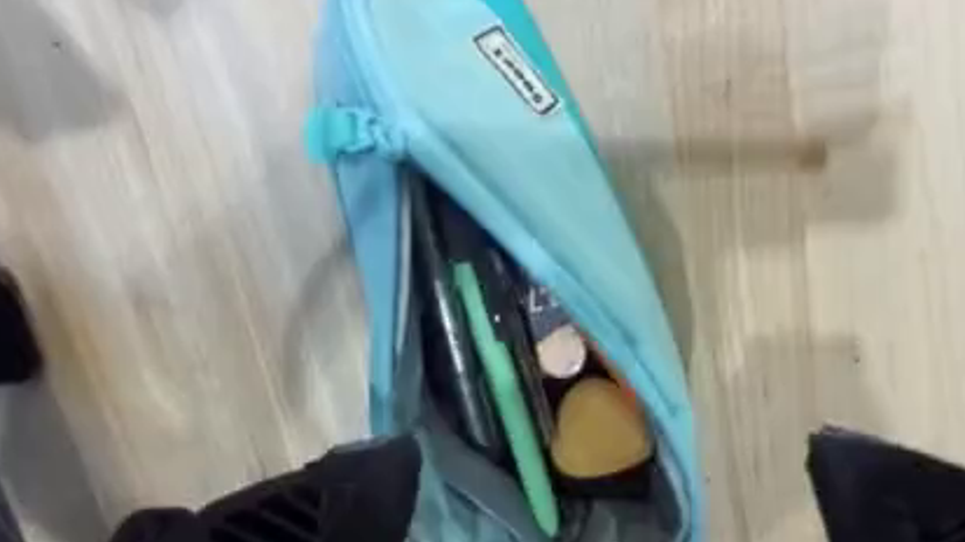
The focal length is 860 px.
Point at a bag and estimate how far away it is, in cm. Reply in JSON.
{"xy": [445, 94], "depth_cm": 24.9}
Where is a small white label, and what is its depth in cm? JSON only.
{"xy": [496, 45], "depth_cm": 27.9}
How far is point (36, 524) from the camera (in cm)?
37.8
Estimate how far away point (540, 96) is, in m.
0.28
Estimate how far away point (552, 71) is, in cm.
30.3
